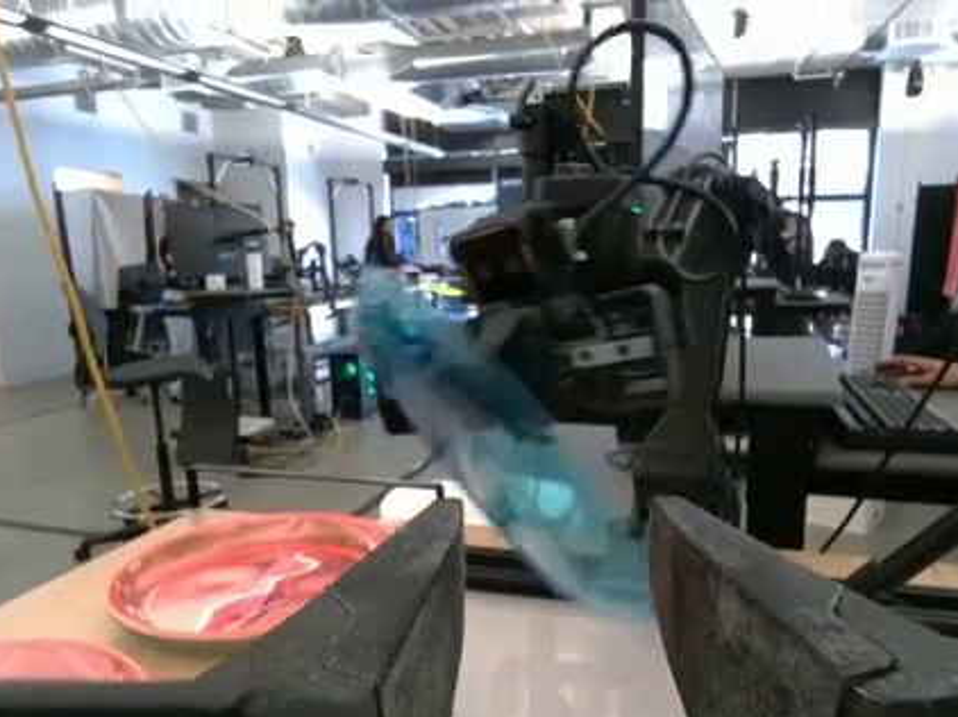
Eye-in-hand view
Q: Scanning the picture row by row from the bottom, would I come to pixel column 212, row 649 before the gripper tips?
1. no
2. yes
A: 2
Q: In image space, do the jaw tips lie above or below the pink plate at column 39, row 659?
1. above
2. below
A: 1
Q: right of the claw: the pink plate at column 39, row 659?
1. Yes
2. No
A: 2
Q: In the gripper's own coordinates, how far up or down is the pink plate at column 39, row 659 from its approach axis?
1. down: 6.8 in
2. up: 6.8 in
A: 1
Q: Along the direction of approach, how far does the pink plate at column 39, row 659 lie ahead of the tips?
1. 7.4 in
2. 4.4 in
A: 1
